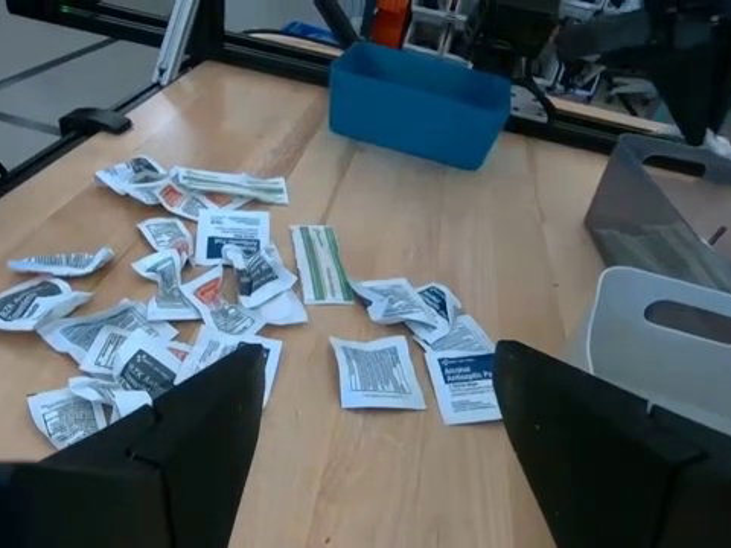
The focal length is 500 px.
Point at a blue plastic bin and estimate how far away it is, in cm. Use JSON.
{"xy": [416, 105], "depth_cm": 48.3}
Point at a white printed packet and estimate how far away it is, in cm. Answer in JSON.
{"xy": [460, 370], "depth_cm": 29.6}
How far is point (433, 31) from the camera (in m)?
2.061
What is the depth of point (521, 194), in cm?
49.4
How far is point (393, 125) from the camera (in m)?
0.503
